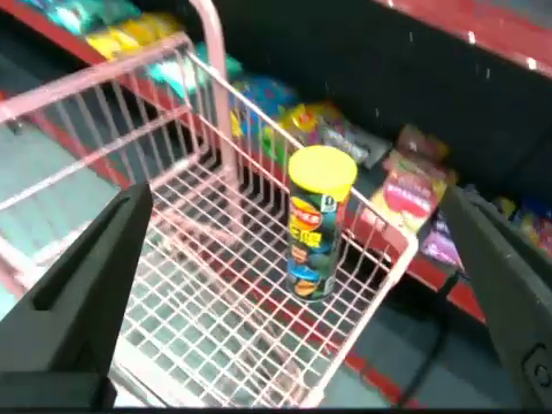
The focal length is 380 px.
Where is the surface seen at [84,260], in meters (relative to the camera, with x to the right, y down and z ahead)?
(-0.050, 0.014, 0.097)

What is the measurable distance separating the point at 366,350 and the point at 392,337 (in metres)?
0.087

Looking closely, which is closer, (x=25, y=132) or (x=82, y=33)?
(x=82, y=33)

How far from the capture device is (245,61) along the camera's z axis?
40.83 inches

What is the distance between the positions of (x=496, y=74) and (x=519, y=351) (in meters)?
0.794

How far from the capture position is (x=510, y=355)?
0.312 ft

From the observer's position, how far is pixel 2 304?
1111 mm

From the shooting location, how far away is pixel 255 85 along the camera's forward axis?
950 mm

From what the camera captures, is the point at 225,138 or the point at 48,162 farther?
the point at 48,162

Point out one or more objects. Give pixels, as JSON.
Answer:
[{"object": "cart", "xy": [76, 127]}]

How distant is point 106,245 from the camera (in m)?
0.101

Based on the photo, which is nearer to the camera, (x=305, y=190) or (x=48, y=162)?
(x=305, y=190)

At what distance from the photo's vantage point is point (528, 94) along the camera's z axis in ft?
2.364

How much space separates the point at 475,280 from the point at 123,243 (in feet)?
0.345

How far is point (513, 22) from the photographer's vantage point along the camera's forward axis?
17.26 inches

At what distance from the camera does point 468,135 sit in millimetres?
827

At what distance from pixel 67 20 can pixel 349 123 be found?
0.813 m

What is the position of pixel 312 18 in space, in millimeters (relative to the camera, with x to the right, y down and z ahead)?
(85, -434, 870)
